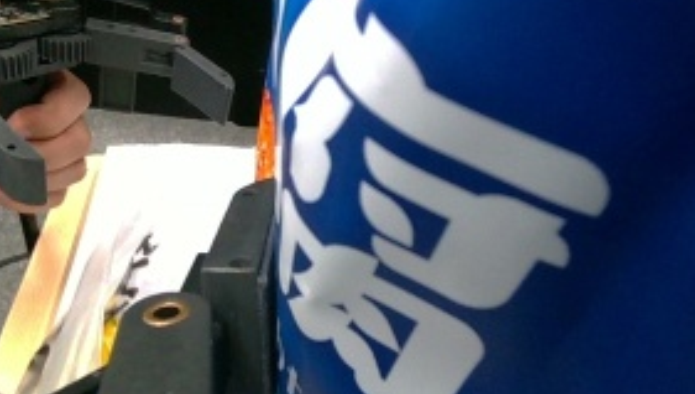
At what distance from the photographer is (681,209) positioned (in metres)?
0.044

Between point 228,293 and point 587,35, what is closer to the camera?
point 587,35

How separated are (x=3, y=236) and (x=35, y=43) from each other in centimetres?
106.5

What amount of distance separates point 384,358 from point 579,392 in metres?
0.021

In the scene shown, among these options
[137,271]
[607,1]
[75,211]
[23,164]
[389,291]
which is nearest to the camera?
[607,1]

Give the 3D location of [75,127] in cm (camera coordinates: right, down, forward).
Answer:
(-14.0, -3.6, 27.0)

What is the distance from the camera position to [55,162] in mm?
268

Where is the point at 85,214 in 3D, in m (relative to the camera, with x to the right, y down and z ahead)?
(-0.197, 0.013, 0.397)

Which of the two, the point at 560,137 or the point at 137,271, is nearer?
the point at 560,137

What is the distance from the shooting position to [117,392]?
6.0 centimetres

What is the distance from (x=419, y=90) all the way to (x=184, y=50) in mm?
235

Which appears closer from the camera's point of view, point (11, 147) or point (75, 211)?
point (11, 147)

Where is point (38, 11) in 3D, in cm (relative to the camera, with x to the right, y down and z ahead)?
(-14.0, -8.4, 23.4)

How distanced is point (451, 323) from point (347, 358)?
0.016 meters

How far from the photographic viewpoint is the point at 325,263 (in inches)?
2.48

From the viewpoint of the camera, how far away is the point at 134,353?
6.6 centimetres

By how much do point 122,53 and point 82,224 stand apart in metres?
0.189

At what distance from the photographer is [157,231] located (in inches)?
12.51

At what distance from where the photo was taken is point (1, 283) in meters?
1.024

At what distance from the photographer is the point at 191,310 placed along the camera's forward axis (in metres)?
0.073

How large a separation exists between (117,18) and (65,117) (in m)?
0.055

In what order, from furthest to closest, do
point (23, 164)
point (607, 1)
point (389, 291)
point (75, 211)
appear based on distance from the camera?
1. point (75, 211)
2. point (23, 164)
3. point (389, 291)
4. point (607, 1)

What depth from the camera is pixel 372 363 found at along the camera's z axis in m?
0.065
